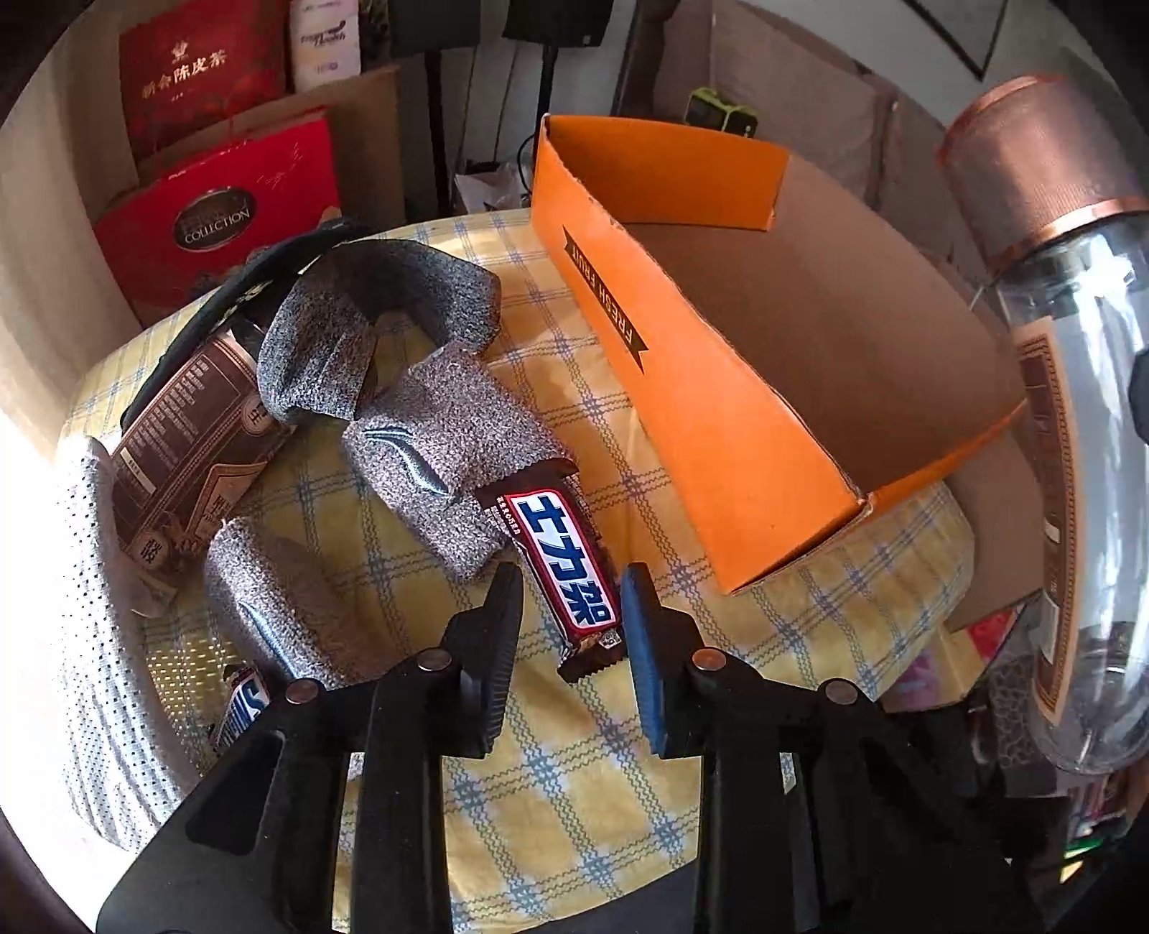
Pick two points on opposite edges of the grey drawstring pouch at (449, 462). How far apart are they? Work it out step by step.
Physical size ≈ 6.8 cm
Edges: (396, 513), (516, 399)
Size in pixels = √((516 − 396)² + (513 − 399)²) = 166 px
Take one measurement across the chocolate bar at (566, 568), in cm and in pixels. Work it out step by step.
Physical size ≈ 8.2 cm
Edges: (521, 470), (610, 664)
Size in pixels = √((610 − 521)² + (664 − 470)²) = 213 px
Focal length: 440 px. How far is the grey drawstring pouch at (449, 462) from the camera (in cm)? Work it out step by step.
Depth = focal length × physical size / size in pixels = 440 × 6.8 / 166 = 18.0 cm
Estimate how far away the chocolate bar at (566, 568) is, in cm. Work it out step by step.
Depth = focal length × physical size / size in pixels = 440 × 8.2 / 213 = 16.9 cm
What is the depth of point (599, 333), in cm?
23.4
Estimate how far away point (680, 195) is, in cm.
30.9
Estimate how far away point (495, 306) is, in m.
0.214
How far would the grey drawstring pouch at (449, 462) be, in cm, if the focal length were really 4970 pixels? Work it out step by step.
Depth = focal length × physical size / size in pixels = 4970 × 6.8 / 166 = 203.6 cm
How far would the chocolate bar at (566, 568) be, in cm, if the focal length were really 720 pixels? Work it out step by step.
Depth = focal length × physical size / size in pixels = 720 × 8.2 / 213 = 27.7 cm
